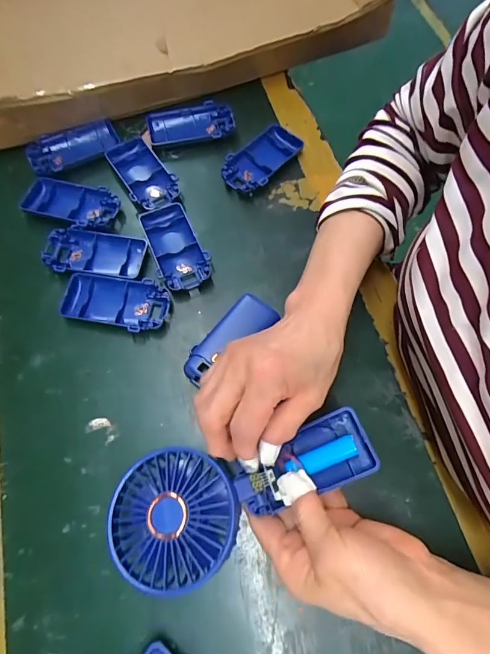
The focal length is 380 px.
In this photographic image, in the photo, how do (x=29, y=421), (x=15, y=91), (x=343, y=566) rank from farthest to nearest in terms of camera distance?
(x=15, y=91), (x=29, y=421), (x=343, y=566)

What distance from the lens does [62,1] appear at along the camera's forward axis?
2.097ft

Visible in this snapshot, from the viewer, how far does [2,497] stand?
29.0 centimetres

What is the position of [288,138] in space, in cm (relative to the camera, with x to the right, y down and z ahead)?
(4.8, -20.8, 41.6)

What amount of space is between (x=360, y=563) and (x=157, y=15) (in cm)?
95.6

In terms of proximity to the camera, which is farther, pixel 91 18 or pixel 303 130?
pixel 91 18

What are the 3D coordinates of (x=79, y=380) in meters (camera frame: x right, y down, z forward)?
(-0.143, 0.046, 0.326)

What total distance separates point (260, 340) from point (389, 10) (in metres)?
0.467

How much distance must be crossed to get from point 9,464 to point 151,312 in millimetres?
166

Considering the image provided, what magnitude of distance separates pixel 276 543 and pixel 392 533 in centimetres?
7.3

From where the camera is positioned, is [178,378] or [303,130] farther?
[303,130]

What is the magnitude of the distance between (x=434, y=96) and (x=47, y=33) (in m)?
0.768

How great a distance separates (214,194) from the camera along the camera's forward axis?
1.321 ft

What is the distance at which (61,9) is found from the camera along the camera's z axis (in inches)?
26.00

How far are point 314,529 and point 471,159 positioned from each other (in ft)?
0.750

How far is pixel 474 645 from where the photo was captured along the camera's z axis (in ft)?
0.635

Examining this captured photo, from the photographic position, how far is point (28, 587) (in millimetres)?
270

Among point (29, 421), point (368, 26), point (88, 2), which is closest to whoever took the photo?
point (29, 421)

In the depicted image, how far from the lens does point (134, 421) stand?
0.315m

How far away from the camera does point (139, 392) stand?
0.323 metres

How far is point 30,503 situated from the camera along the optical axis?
28.9cm

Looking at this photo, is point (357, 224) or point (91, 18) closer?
point (357, 224)

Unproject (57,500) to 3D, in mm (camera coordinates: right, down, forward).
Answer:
(-145, 134, 291)
